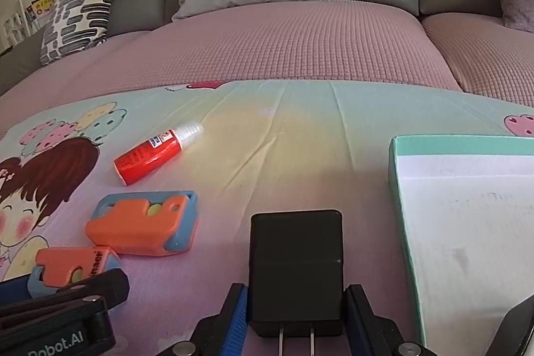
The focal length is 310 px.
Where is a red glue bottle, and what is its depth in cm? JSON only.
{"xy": [151, 155], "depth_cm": 20.6}
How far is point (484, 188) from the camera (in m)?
0.16
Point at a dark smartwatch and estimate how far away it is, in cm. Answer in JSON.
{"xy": [531, 333], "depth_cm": 7.7}
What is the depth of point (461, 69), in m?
0.37
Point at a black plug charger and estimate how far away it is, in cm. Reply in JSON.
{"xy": [295, 269], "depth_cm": 12.1}
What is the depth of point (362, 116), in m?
0.23
